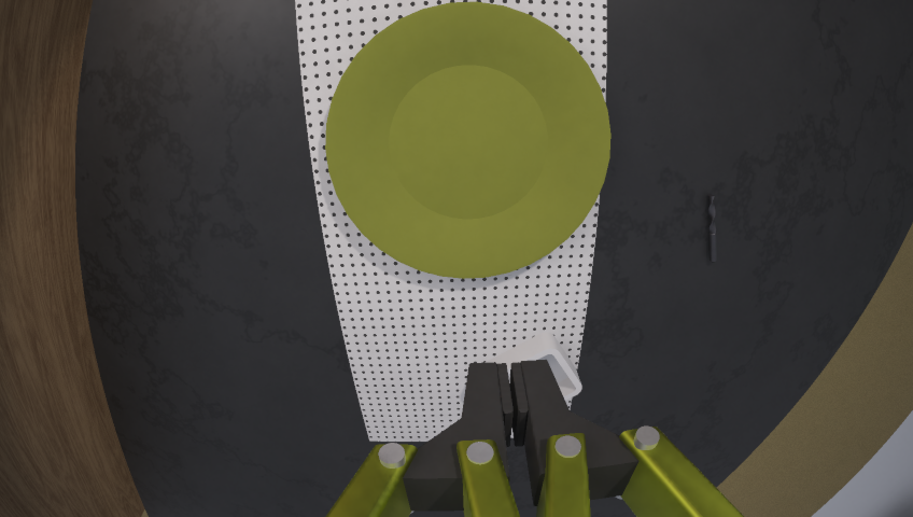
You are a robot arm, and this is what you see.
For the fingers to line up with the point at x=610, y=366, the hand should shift 15.4 cm right.
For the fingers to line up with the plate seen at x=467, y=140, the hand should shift 0.1 cm left.
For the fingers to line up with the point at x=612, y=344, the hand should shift 14.9 cm right.
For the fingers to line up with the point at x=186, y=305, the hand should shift 29.0 cm left.
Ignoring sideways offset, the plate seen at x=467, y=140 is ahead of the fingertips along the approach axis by 24.8 cm.
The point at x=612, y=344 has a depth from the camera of 41.0 cm.
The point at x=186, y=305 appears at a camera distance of 38.3 cm.
